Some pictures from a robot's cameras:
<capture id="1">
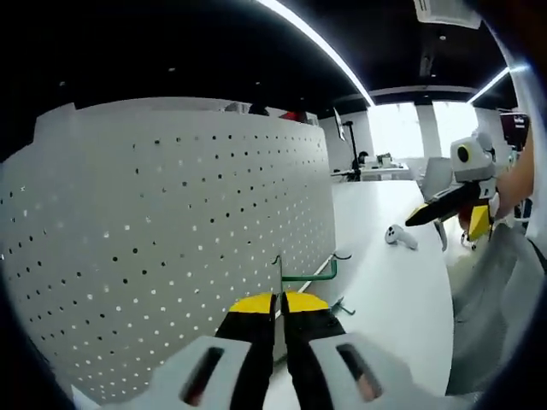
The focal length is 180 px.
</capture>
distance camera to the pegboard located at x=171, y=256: 6.8 in
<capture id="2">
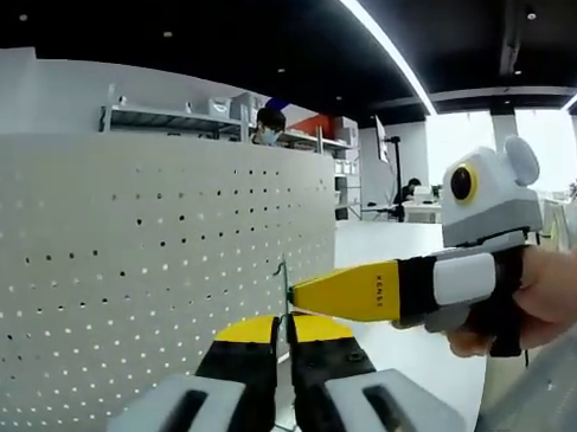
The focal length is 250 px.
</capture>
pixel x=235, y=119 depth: 101.6 in
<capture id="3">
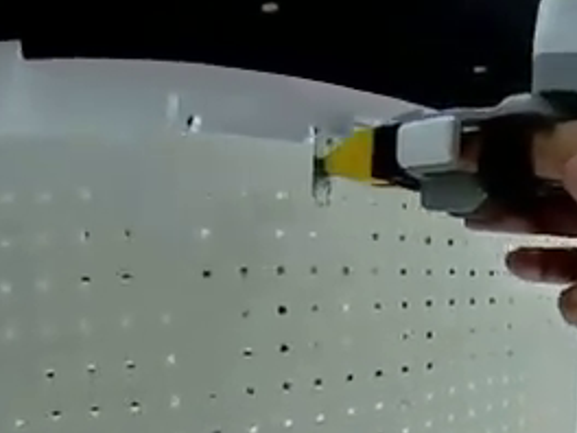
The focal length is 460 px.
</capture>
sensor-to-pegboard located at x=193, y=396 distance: 10.8 in
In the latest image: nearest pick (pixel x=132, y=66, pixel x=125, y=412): pixel x=125, y=412
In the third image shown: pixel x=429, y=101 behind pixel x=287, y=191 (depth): 127.7 in
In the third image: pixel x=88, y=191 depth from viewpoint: 10.6 in
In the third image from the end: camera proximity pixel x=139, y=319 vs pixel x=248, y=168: pixel x=139, y=319
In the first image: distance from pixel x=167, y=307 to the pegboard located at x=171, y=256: 2.6 in
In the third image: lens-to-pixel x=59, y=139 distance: 10.5 in
